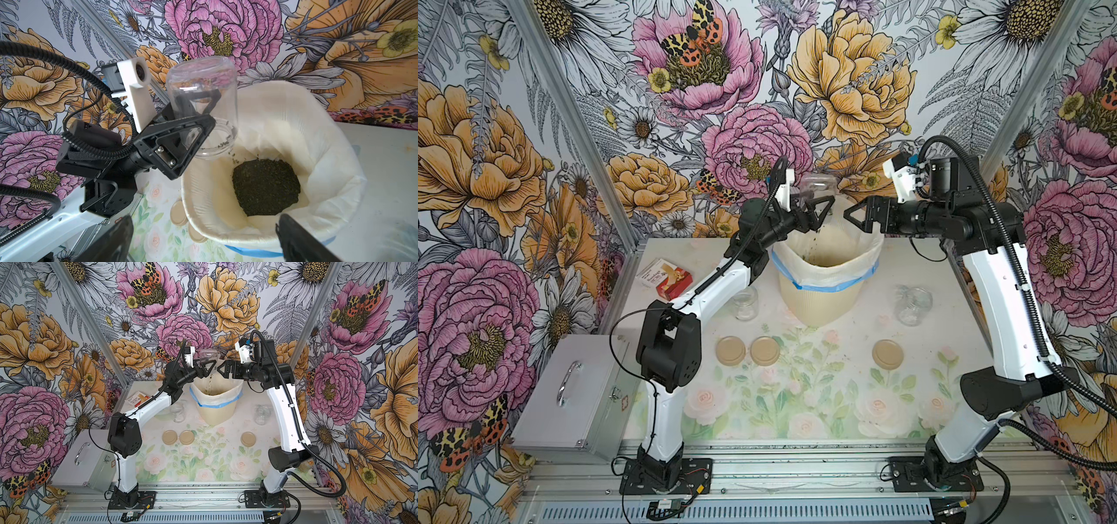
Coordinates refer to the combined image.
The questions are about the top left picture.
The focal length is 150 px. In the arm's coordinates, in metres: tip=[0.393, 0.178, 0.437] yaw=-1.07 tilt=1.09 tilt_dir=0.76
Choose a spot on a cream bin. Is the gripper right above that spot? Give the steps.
Cream bin: pixel (204, 228)
Where the gripper would land: (250, 230)
Error right in the image ~ -0.068 m
Error up in the image ~ 0.002 m
Image right, in the arm's axes = (cos(yaw), sin(yaw)) = (cos(-1.07), sin(-1.07)) = (0.480, -0.877)
Image up, in the arm's axes = (-sin(yaw), cos(yaw)) = (0.877, 0.480)
Move = error right * image right + error up * image up = -0.068 * (0.480, -0.877) + 0.002 * (0.877, 0.480) = (-0.031, 0.061) m
New position = tip + move = (0.393, 0.178) + (-0.031, 0.061) = (0.362, 0.239) m
Length of the move = sqrt((-0.031)**2 + 0.061**2) = 0.068 m
Lined up (within 0.02 m)? 0.068 >= 0.02, so no
